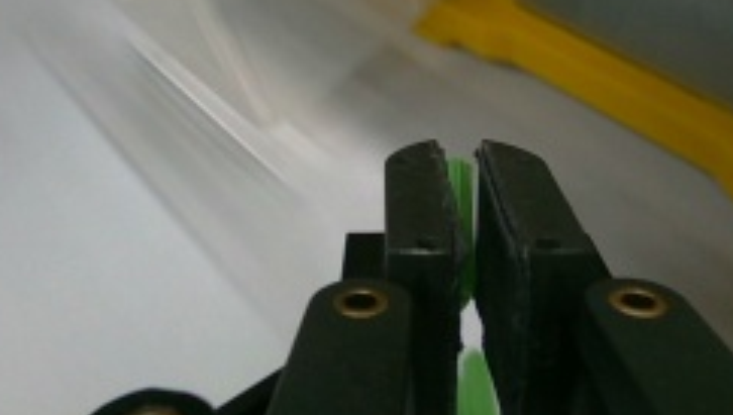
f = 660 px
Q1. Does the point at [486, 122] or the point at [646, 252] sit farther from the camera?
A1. The point at [486, 122].

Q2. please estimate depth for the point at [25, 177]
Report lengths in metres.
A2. Approximately 0.246 meters.

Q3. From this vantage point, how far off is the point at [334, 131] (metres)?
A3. Approximately 0.231 meters.

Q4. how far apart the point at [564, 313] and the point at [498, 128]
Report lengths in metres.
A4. Approximately 0.148 meters.

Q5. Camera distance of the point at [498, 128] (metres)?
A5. Approximately 0.219 meters.

